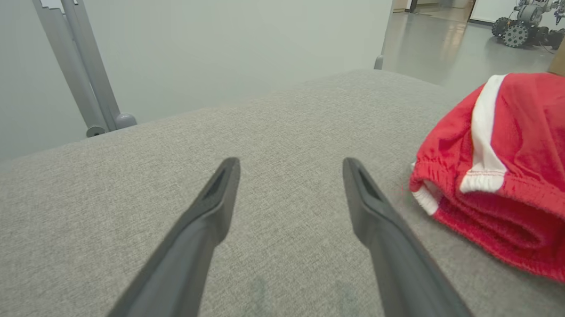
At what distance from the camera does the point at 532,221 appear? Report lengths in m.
0.159 m
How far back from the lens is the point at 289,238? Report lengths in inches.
6.9 in
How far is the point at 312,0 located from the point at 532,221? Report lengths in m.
0.742 m
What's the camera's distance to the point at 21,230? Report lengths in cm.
17.2 cm
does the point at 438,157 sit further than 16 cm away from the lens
yes
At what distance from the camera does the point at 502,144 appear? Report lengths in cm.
18.2 cm
